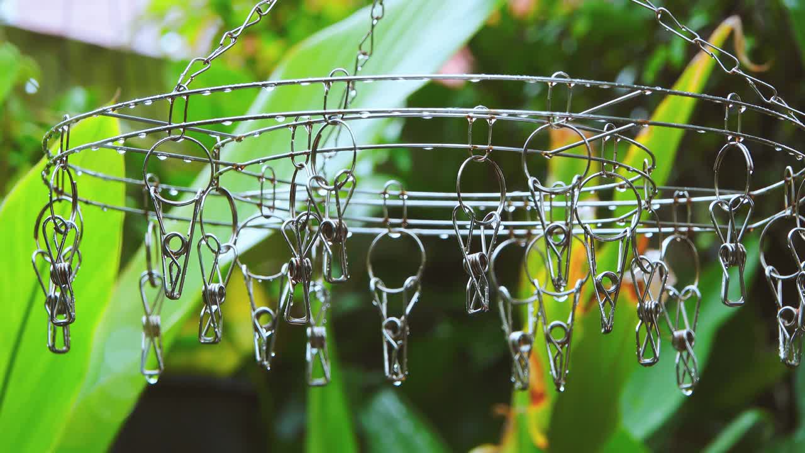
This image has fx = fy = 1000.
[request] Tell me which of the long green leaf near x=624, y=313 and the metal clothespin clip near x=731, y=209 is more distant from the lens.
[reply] The long green leaf
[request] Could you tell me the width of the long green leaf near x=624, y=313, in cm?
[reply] 9.2 centimeters
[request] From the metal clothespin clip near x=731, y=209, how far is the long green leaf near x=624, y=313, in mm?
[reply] 229 millimeters
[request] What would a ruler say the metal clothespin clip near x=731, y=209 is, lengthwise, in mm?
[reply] 102 millimeters
